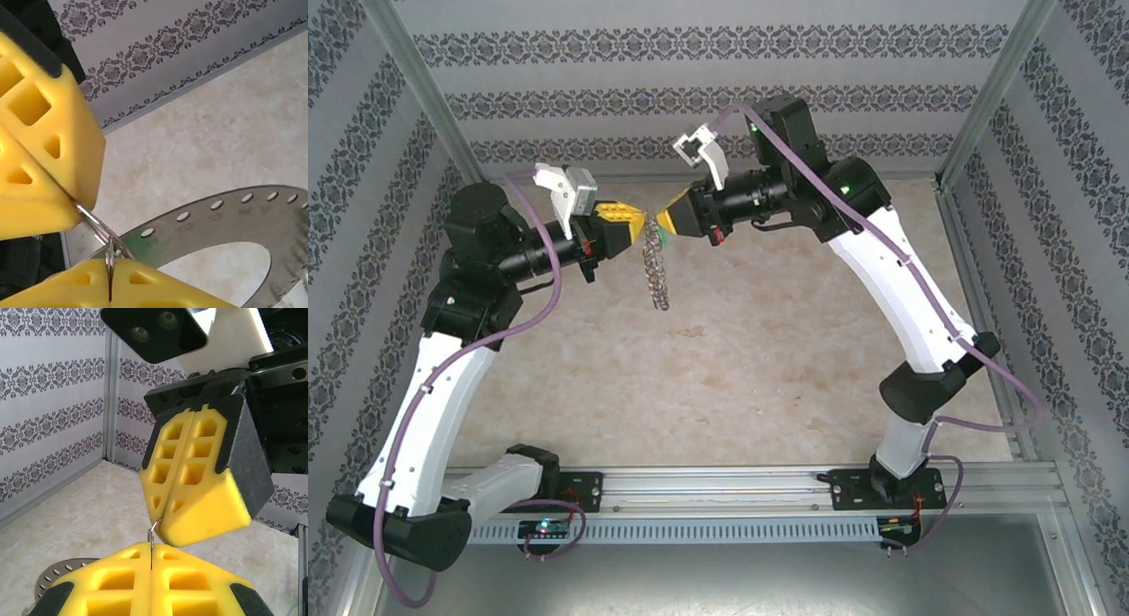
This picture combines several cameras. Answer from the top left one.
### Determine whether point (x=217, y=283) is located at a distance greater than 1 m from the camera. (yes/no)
No.

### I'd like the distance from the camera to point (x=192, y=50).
Approximately 74.6 cm.

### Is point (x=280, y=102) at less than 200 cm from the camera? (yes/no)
Yes.

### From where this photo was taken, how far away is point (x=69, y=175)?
Approximately 9.6 cm.

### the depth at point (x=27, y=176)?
Approximately 9.7 cm.

